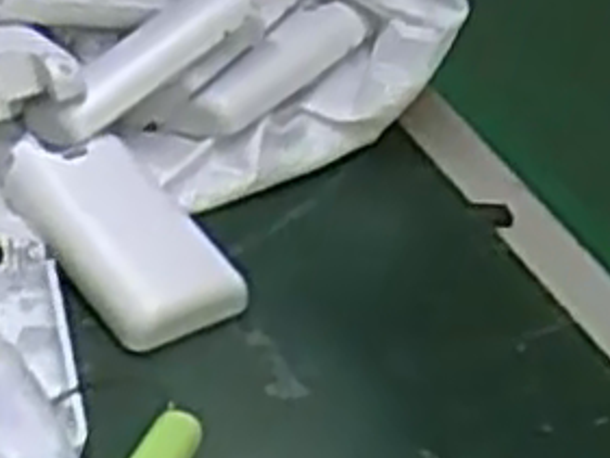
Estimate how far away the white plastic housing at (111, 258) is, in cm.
49.0
